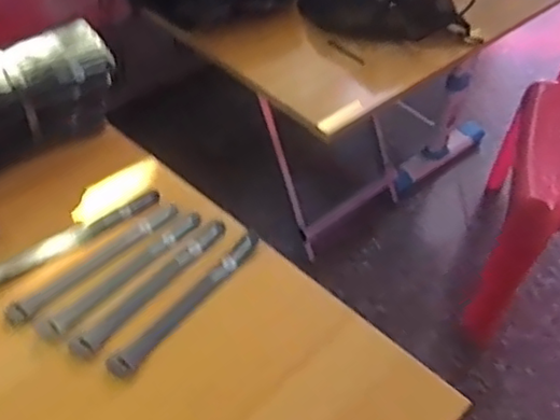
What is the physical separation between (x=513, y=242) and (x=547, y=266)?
13.38 inches

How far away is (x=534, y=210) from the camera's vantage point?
1085 millimetres

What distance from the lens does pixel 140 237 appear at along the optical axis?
664 millimetres

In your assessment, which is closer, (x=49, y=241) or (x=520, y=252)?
(x=49, y=241)

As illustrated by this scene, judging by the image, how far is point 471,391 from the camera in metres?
1.217

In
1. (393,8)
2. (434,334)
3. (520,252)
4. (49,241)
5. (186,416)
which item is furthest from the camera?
(434,334)

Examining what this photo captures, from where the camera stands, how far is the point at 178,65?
50.49 inches

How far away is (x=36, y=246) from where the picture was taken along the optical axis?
0.648 meters

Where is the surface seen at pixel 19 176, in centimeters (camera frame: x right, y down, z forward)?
(-28.0, -3.7, 70.6)

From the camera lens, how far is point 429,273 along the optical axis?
55.50 inches

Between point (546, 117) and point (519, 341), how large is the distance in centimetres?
42.0

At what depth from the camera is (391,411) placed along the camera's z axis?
581 millimetres

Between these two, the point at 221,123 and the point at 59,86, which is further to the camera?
the point at 221,123

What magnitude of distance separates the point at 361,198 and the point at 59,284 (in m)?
0.890

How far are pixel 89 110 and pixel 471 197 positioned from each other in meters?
1.046

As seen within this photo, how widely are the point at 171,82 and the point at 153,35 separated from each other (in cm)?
9.9

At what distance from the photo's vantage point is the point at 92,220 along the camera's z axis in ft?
2.221

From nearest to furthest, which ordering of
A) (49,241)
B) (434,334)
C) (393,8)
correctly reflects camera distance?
(49,241), (393,8), (434,334)

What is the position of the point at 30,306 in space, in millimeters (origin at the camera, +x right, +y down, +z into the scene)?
(-226, 87, 594)

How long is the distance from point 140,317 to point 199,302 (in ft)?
0.191

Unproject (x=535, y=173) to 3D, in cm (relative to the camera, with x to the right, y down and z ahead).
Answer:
(42.6, -6.0, 114.0)

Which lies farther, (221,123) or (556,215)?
(221,123)

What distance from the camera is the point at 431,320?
4.322 feet
